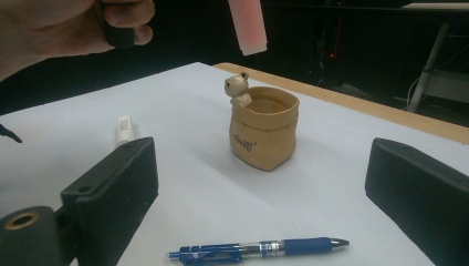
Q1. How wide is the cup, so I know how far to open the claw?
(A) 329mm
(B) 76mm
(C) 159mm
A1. B

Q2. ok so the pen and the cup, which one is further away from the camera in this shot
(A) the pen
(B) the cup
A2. B

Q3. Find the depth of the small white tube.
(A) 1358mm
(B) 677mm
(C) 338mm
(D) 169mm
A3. C

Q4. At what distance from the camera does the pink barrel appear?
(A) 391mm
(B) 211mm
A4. B

